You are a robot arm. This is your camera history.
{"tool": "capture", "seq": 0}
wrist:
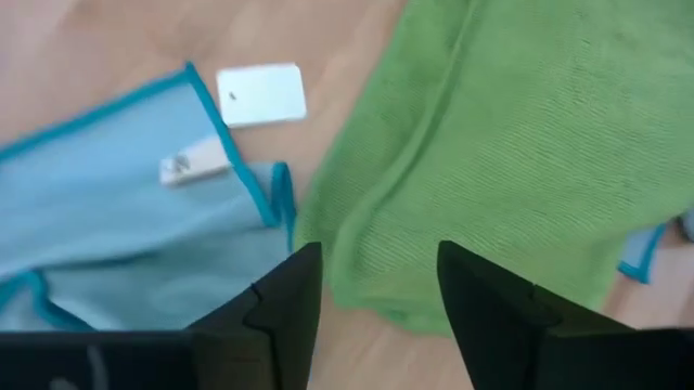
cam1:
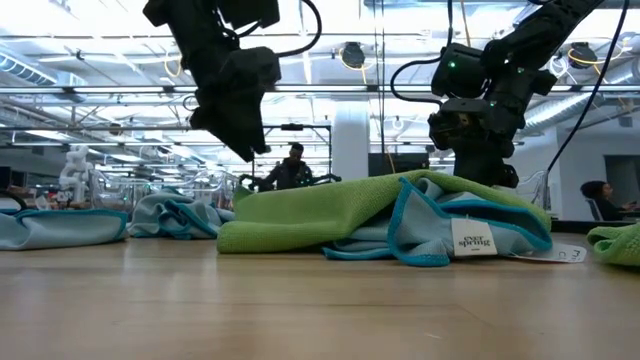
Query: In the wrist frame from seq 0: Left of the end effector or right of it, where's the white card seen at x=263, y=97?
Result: From what I can see, left.
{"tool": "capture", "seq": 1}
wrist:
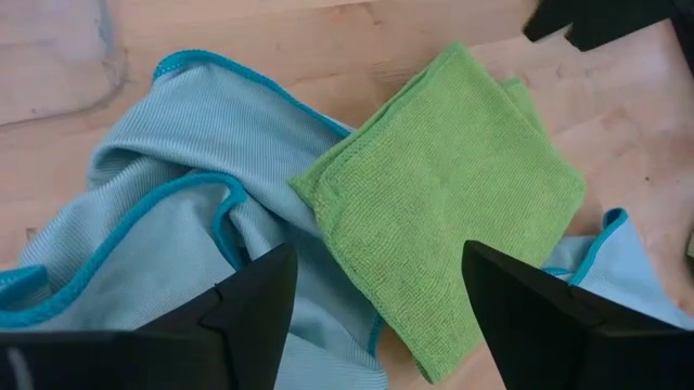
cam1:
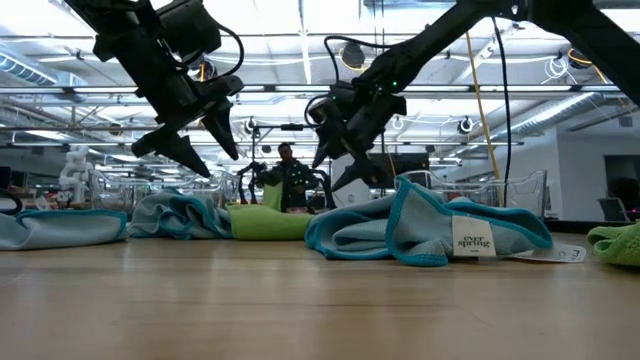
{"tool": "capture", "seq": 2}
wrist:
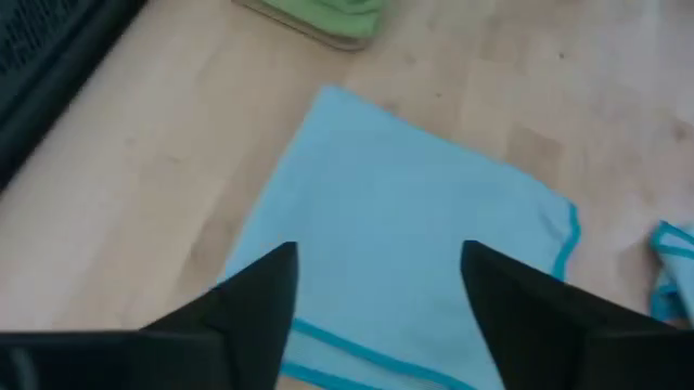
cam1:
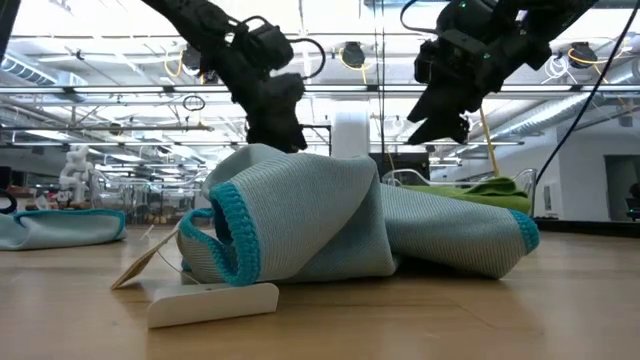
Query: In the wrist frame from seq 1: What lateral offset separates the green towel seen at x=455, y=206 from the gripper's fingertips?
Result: Should be 5.5 centimetres right.
